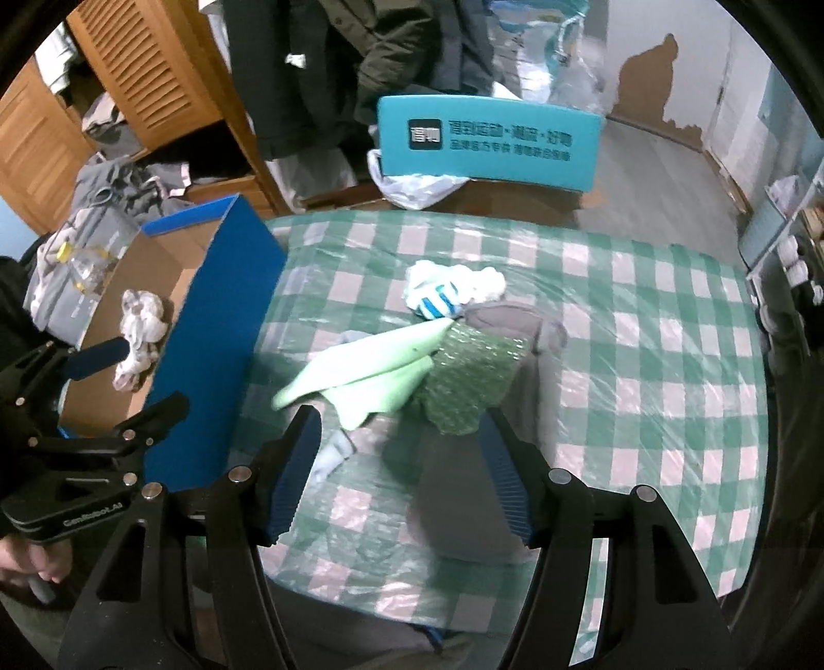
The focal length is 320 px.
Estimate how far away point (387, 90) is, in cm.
36.9
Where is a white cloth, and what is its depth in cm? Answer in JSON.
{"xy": [436, 291], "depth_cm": 26.7}
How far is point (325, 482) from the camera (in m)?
0.25
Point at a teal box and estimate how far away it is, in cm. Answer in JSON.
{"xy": [459, 136], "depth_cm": 40.0}
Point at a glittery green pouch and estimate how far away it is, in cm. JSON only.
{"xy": [470, 378], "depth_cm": 21.4}
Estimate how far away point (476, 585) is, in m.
0.18
